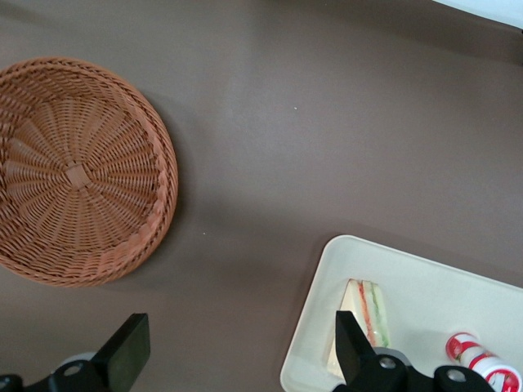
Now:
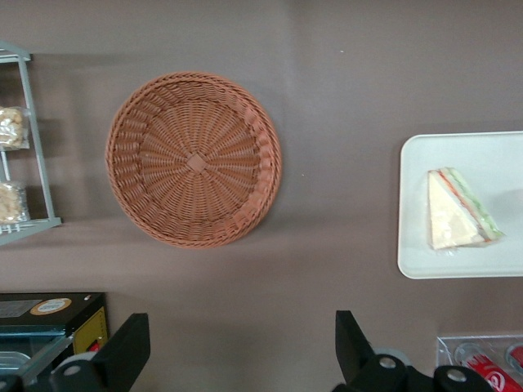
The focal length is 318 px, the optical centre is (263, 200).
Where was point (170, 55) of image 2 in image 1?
[90, 36]
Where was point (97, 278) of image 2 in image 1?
out of view
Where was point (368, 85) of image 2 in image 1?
[312, 157]
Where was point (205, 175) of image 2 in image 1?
[84, 194]
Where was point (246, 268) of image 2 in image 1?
[102, 319]
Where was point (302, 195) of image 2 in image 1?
[196, 257]
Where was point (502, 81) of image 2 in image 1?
[459, 207]
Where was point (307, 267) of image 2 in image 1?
[175, 341]
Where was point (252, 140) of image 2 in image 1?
[154, 172]
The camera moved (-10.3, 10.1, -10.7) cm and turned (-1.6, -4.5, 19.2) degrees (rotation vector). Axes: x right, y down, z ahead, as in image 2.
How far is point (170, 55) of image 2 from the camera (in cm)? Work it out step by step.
In image 1: (90, 36)
Lens distortion: small
Without the rotation = (90, 36) rotated by (1.6, 4.5, -19.2) degrees = (75, 93)
Shift in x = 75 - 170 = -95 px
Pixels from centre = 75 - 263 = -188 px
Depth = (focal length * move right - pixels from centre * move ahead) / shift = (318 * (-10.3) - (-188) * (-10.7)) / (-95) = (-3275.4 - 2011.6) / (-95) = -5287 / (-95) = 55.7 cm
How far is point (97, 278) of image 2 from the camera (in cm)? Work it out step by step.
In image 1: out of view, so can't triangulate
Depth ~ 62.5 cm
